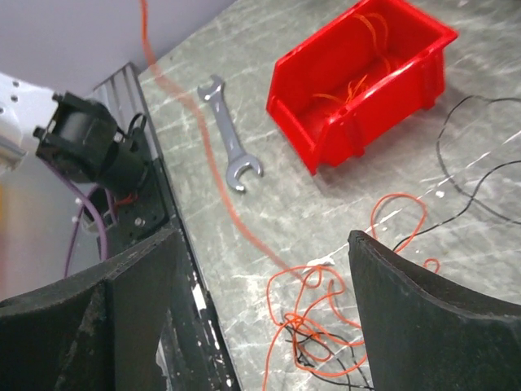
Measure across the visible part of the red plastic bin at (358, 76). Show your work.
True span ≈ 18.5 cm
Edges: (284, 132), (440, 23)
Span in the image = √((440 - 284)² + (132 - 23)²) = 190 px
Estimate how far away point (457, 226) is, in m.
0.315
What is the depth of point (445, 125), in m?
0.363
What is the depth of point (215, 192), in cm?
45.2
